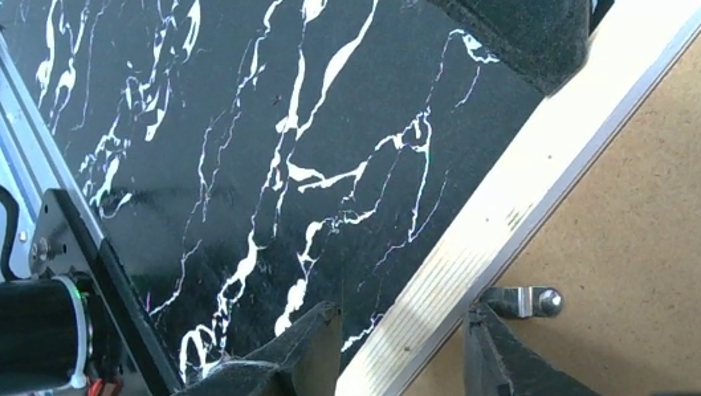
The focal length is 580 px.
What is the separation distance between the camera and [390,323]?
16.9 centimetres

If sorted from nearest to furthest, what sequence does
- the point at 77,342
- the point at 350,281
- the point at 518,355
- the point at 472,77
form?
the point at 518,355
the point at 472,77
the point at 350,281
the point at 77,342

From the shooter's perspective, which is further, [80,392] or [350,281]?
[80,392]

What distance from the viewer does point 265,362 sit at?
0.329ft

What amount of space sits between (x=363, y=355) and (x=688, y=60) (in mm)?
120

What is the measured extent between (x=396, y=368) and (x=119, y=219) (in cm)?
22.2

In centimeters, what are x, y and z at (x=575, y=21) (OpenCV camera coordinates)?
(4.7, -3.7, 11.8)

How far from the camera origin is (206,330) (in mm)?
268

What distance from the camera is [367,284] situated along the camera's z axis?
0.640 ft

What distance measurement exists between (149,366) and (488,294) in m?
0.221

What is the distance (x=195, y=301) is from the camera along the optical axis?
27.5 cm

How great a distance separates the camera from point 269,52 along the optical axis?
0.241 m

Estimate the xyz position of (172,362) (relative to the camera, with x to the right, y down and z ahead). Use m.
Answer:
(-0.087, 0.082, 0.292)

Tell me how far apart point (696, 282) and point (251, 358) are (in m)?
0.091

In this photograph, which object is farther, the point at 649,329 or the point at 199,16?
the point at 199,16

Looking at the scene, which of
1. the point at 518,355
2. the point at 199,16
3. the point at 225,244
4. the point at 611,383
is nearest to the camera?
the point at 518,355

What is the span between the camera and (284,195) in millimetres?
230

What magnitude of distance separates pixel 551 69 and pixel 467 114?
0.046 m

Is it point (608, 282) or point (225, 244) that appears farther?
point (225, 244)

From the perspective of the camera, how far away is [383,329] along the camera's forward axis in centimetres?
17.1

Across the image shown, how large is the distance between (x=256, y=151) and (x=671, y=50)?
0.545 feet

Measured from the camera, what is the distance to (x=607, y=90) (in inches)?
4.95

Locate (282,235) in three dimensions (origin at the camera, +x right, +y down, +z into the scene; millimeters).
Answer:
(-26, 15, 230)
